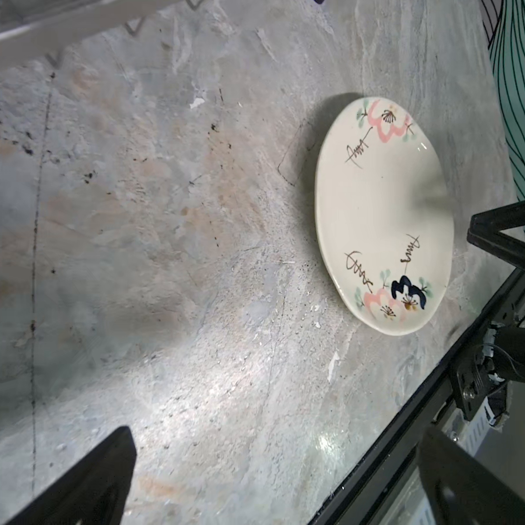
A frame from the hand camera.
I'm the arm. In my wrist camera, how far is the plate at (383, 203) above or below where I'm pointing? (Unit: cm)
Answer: Up: 1.2 cm.
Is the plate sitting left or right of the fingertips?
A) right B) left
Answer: A)
